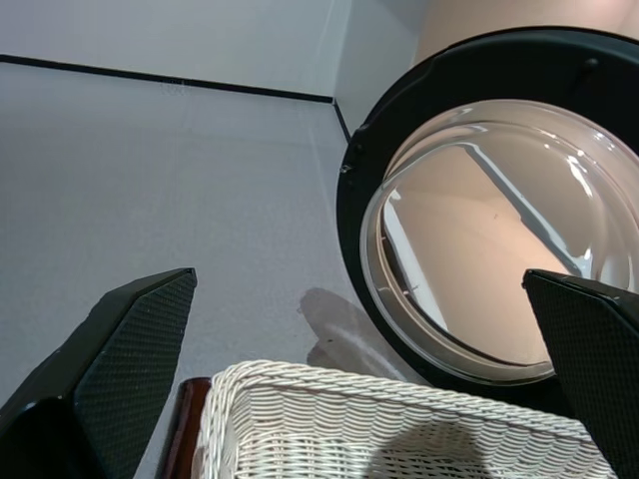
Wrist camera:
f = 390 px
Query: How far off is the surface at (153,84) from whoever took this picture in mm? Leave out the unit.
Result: 1479
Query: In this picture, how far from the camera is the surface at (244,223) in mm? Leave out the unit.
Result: 949
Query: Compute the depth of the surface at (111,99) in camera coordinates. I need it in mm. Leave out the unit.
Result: 1317
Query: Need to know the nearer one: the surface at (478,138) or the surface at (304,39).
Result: surface at (478,138)
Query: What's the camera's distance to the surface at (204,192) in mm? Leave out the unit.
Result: 1010
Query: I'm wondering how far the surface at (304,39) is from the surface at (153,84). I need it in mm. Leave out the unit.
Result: 593
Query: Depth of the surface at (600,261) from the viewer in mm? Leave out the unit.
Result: 317
